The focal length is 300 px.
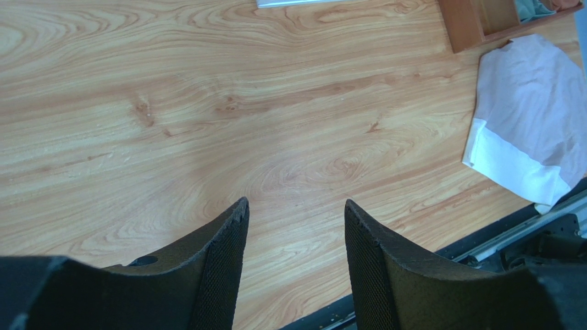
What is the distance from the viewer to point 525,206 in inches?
20.37

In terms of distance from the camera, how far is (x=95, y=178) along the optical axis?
0.296 meters

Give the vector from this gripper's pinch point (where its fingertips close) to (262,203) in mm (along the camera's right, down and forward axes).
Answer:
(-41, 23, 205)

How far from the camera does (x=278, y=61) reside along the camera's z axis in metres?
0.363

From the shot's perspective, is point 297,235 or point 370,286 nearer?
point 370,286

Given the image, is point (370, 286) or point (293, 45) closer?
point (370, 286)

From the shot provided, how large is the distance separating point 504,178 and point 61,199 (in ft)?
2.008

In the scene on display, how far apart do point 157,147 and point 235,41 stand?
5.93 inches

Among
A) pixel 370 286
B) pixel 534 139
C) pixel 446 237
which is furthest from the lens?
pixel 534 139

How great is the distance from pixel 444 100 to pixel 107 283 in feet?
1.629

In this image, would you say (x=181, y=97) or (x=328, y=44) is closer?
(x=181, y=97)

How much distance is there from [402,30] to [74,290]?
48.1cm

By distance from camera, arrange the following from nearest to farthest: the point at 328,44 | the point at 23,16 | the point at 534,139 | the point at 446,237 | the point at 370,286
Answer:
1. the point at 370,286
2. the point at 23,16
3. the point at 328,44
4. the point at 446,237
5. the point at 534,139

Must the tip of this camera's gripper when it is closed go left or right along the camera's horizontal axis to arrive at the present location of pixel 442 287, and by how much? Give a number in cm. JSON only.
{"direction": "right", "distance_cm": 2.4}

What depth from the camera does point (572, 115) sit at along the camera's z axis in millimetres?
554

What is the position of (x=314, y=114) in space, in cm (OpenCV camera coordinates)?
(2.2, -6.8, 37.9)

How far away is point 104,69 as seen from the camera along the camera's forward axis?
0.299 meters

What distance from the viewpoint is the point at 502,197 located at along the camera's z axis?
0.496 meters

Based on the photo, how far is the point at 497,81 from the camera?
475 mm

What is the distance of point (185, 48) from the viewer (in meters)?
0.326

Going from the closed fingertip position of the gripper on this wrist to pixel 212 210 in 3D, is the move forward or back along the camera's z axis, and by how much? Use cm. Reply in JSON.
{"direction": "forward", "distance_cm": 18.5}

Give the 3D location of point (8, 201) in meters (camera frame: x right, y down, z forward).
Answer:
(-0.267, 0.031, 0.272)

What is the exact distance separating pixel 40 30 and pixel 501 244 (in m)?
0.672

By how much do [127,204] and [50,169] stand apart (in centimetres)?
7.5

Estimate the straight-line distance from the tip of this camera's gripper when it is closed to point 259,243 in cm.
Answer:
22.0

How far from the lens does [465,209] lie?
466 millimetres

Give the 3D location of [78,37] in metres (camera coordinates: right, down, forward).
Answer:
(-0.218, -0.129, 0.292)
